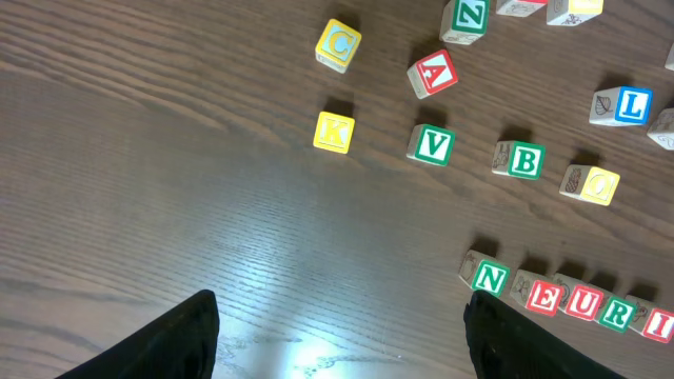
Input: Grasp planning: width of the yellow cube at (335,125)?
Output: 3.0 centimeters
